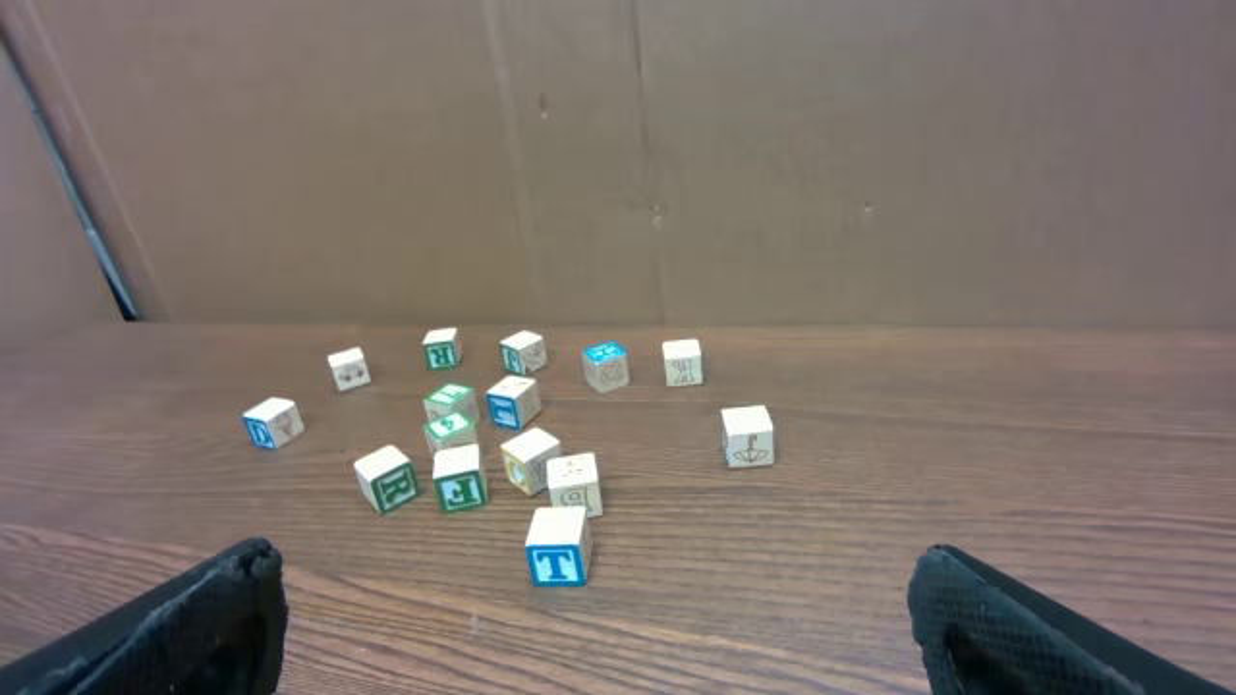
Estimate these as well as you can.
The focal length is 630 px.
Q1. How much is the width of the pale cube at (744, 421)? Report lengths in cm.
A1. Around 3.2cm, I'd say.

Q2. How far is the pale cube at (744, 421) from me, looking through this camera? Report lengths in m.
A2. It's roughly 0.411m from the lens.

